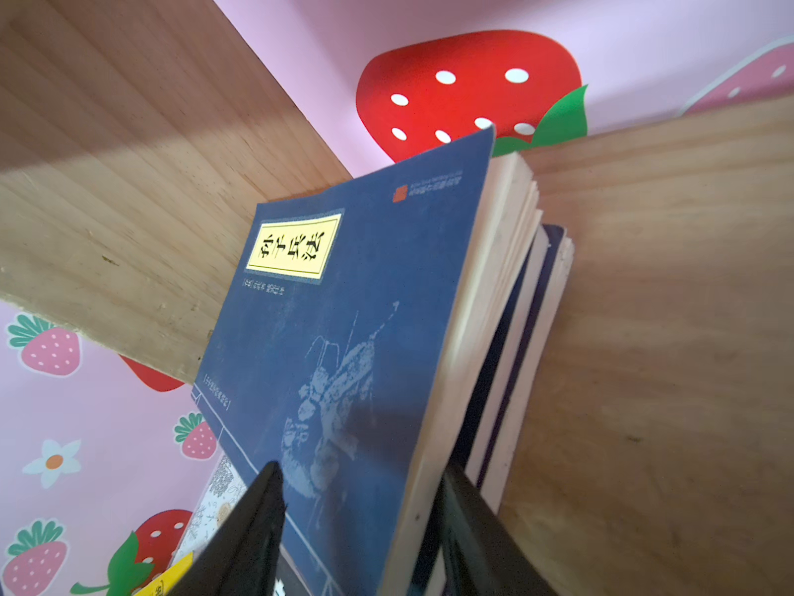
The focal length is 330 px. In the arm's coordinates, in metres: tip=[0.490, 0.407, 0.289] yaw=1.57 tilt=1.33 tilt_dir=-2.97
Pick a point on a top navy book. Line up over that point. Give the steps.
Top navy book: pixel (353, 309)
Where the gripper would land: (361, 484)
Gap right in the picture: about 0.006 m, after correcting for the viewing angle (in raw pixels, the point is left of the landing spot)
Gap up in the picture: about 0.053 m
Picture right, in the arm's axes = (cos(yaw), sin(yaw)) = (cos(1.57), sin(1.57)) = (0.001, 1.000)
Picture up, in the arm's axes = (-sin(yaw), cos(yaw)) = (-1.000, 0.001)
Move = gap right * picture right + gap up * picture up = 0.006 * (0.001, 1.000) + 0.053 * (-1.000, 0.001) = (-0.053, 0.006) m
Goal = tip + move = (0.490, 0.407) + (-0.053, 0.006) = (0.437, 0.413) m
Length of the move = sqrt((-0.053)^2 + 0.006^2) = 0.053 m
Lined up before the move (within 0.02 m)? 0.053 >= 0.02, so no
